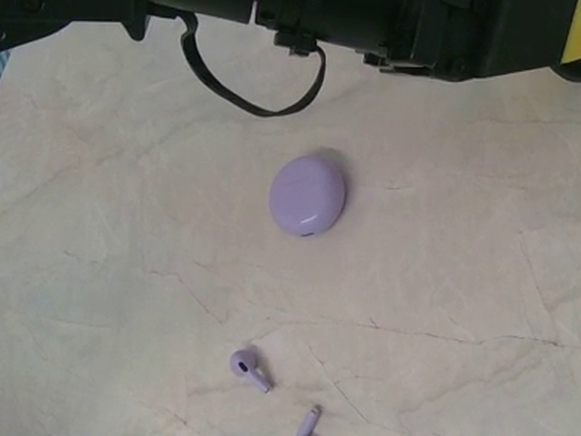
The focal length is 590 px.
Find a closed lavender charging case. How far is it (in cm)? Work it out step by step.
Position in the image: (306, 193)
Endpoints: (308, 154), (308, 236)
Apparent size = 236 − 154 = 82 px
True size ≈ 4.9 cm
Distance from the camera = focal length × true size / apparent size = 590 × 4.9 / 82 = 35.3 cm
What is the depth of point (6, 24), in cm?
19.1
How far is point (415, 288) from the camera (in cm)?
31.7
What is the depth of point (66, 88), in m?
0.54
